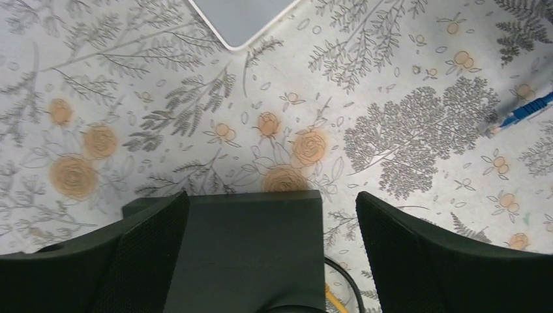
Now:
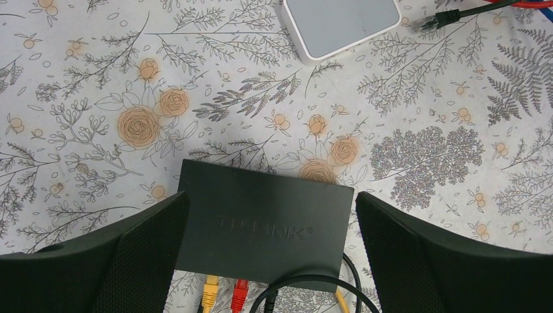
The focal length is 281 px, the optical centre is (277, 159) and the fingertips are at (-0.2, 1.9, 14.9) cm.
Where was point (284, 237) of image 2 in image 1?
[253, 266]
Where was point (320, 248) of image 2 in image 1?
[295, 269]
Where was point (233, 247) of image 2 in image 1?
[201, 287]
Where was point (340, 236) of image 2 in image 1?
[317, 251]
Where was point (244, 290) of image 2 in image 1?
out of view
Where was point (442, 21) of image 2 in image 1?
out of view
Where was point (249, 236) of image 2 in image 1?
[215, 273]
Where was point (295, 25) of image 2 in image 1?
[200, 11]
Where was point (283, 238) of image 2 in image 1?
[252, 268]
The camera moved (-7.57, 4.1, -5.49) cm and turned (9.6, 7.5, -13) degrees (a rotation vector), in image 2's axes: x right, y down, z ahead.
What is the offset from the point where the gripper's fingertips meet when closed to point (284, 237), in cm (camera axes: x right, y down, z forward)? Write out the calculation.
In image 1: (253, 266)
Lens distortion: small
Corrected for the turn = (253, 266) rotated by (-9.6, -7.5, 13) degrees = (180, 314)
Parallax in x = 180 - 284 = -104 px
Pixels from centre = 180 - 277 = -97 px
Depth = (focal length * move right - pixels from centre * move ahead) / parallax = (281 * (-7.57) - (-97) * (-5.49)) / (-104) = (-2127.17 - 532.53) / (-104) = -2659.7 / (-104) = 25.6 cm
Right of the camera = (x - centre x) * depth / focal length = (284 - 277) * 25.6 / 281 = 0.6 cm
Down from the camera = (y - centre y) * depth / focal length = (237 - 159) * 25.6 / 281 = 7.1 cm
From the fingertips = (right, down, depth) - fingertips = (0.6, 7.1, 25.6) - (-0.2, 1.9, 14.9) = (0.8, 5.2, 10.7) cm
Between the fingers? no
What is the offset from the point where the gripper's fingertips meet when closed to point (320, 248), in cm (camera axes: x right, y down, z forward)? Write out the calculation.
In image 1: (295, 269)
Lens distortion: small
Corrected for the turn = (295, 269) rotated by (-9.6, -7.5, 13) degrees = (225, 325)
Parallax in x = 225 - 320 = -95 px
Pixels from centre = 225 - 277 = -52 px
Depth = (focal length * move right - pixels from centre * move ahead) / parallax = (281 * (-7.57) - (-52) * (-5.49)) / (-95) = (-2127.17 - 285.48) / (-95) = -2412.65 / (-95) = 25.4 cm
Right of the camera = (x - centre x) * depth / focal length = (320 - 277) * 25.4 / 281 = 3.9 cm
Down from the camera = (y - centre y) * depth / focal length = (248 - 159) * 25.4 / 281 = 8.0 cm
From the fingertips = (right, down, depth) - fingertips = (3.9, 8.0, 25.4) - (-0.2, 1.9, 14.9) = (4.1, 6.1, 10.5) cm
Between the fingers? no
